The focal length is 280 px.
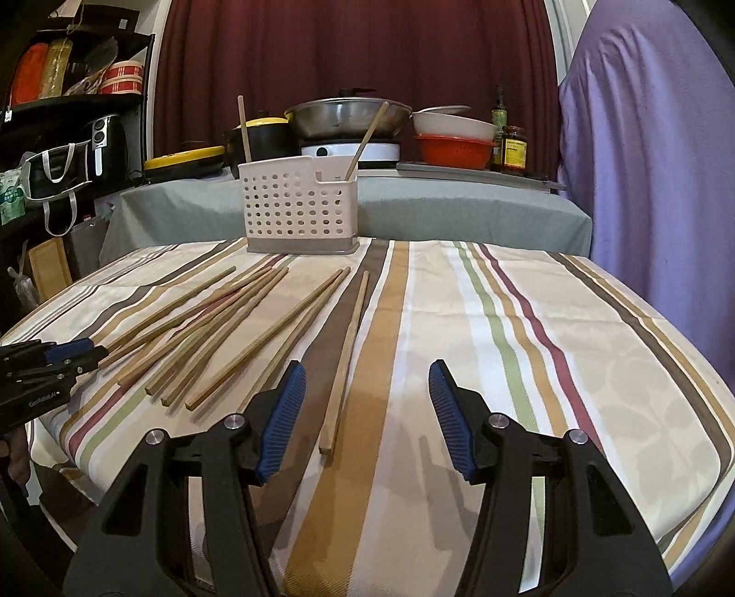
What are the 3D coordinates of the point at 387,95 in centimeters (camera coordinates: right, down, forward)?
(7.5, -74.3, 85.4)

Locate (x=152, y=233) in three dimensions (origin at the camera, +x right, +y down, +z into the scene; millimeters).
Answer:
(-654, -191, 664)

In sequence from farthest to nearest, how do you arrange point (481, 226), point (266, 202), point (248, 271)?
point (481, 226) → point (266, 202) → point (248, 271)

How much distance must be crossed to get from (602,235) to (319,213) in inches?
23.57

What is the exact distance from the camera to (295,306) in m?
0.257

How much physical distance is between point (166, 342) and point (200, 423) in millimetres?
98

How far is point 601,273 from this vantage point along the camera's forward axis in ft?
1.149

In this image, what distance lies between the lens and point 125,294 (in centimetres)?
28.9

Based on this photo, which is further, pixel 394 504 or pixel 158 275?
pixel 158 275

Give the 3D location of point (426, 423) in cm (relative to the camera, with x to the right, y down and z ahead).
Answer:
(3.3, 7.0, 14.2)

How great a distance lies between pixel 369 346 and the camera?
20.8 cm

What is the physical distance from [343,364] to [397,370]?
36 mm

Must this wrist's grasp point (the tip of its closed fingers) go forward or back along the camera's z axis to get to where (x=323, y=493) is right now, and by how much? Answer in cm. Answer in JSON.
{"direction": "back", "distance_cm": 2.5}

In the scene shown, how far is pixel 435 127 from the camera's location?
0.550 metres

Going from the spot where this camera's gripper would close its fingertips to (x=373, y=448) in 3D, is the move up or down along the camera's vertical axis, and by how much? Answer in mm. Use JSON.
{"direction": "down", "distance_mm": 40}

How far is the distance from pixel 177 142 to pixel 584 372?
154.2cm

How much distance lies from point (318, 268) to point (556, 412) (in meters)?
0.308

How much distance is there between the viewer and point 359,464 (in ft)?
0.394

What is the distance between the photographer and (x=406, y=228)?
53.7cm

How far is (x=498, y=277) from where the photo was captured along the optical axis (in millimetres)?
331

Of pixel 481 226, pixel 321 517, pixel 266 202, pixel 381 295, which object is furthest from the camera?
pixel 481 226

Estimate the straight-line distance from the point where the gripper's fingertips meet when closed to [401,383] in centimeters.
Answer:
5.1

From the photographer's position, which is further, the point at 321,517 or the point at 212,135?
the point at 212,135

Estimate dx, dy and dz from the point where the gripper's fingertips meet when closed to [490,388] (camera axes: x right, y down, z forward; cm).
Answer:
(7.7, 2.2, 3.3)

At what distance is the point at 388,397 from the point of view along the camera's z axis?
6.32 inches

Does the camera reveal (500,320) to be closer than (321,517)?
No

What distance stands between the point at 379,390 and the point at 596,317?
0.250m
